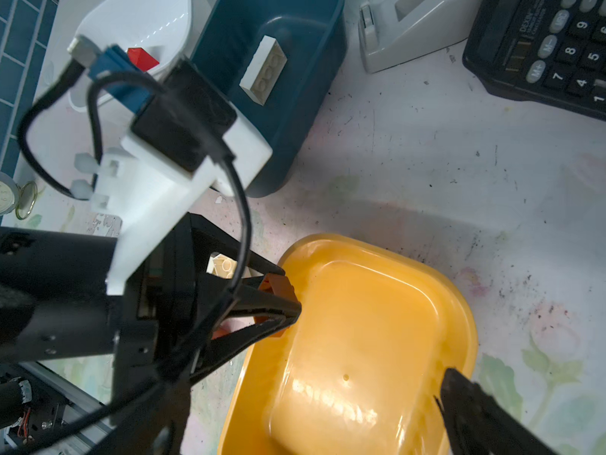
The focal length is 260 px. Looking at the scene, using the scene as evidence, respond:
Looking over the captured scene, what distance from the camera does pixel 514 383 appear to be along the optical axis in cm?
20.3

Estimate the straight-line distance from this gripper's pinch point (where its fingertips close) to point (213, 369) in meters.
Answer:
0.076

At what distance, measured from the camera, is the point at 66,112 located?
534mm

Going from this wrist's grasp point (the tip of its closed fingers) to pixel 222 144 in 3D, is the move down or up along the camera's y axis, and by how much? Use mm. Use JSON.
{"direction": "up", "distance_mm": 82}

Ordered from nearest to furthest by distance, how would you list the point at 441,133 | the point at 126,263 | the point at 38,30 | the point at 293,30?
the point at 126,263
the point at 441,133
the point at 293,30
the point at 38,30

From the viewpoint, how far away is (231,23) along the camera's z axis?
1.094 ft

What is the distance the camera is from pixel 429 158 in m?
0.259

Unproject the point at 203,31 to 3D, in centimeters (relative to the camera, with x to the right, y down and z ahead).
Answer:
(-11.8, -21.7, 31.6)

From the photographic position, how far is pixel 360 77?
30.2cm

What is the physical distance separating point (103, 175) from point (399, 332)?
246 mm

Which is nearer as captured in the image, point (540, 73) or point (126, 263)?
point (126, 263)

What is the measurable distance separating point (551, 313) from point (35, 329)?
329 mm

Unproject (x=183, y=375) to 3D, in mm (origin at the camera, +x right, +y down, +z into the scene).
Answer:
(-44, 50, 92)

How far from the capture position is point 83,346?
11.2 centimetres

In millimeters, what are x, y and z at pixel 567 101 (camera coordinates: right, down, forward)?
(221, -99, 211)

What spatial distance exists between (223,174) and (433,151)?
0.232 meters

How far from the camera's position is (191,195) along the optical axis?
0.346 feet

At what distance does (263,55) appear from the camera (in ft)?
1.032

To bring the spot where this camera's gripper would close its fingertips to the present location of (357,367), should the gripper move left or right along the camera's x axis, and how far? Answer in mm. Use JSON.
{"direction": "right", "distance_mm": 52}

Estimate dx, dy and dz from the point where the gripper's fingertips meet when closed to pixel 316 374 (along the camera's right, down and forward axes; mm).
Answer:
(13, 89, 169)

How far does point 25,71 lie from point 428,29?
0.863m

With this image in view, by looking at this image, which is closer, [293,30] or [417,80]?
[417,80]

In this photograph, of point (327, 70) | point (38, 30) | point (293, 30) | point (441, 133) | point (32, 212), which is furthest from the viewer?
point (38, 30)

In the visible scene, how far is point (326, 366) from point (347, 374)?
0.022 m

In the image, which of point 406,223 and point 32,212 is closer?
point 406,223

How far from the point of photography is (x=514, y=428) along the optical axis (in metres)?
0.063

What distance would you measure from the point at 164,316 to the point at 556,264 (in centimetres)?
29.2
